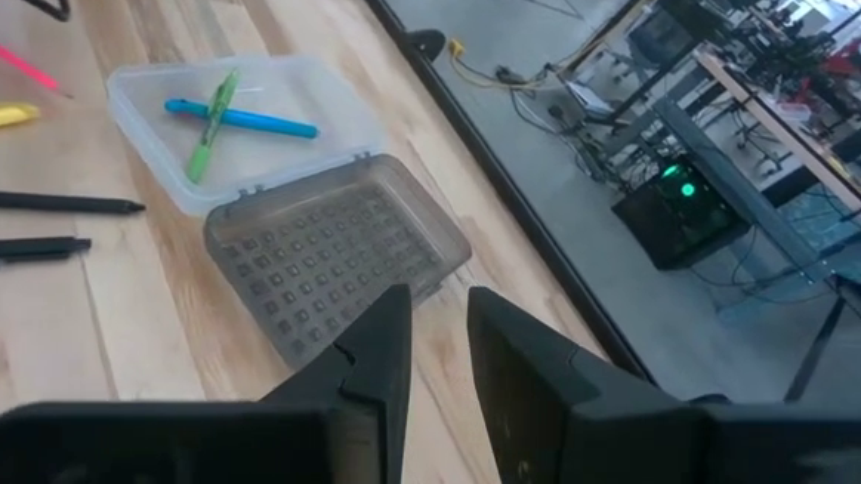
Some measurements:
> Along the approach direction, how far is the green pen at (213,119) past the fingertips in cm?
31.4 centimeters
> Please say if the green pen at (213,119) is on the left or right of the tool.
left
